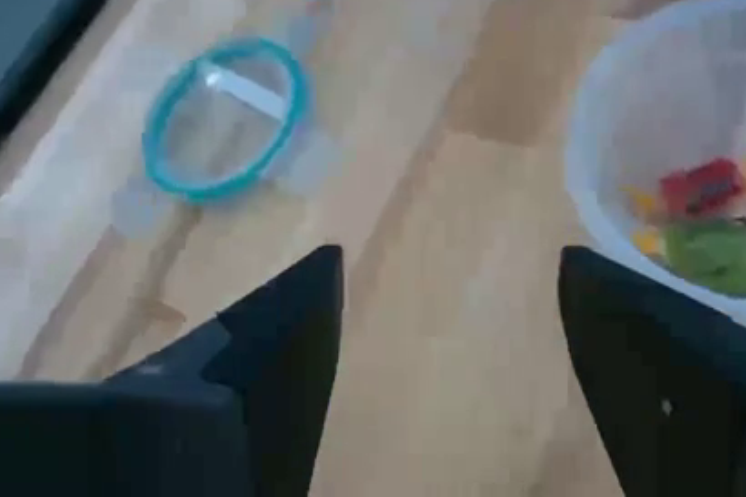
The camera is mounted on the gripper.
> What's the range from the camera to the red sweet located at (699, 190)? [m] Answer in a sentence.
The z-distance from the camera to the red sweet located at (699, 190) is 0.228 m.
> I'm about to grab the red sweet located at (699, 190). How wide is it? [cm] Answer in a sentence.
The true width of the red sweet located at (699, 190) is 1.8 cm.
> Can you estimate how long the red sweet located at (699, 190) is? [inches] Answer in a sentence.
Based on the photo, the length of the red sweet located at (699, 190) is estimated at 1.2 in.
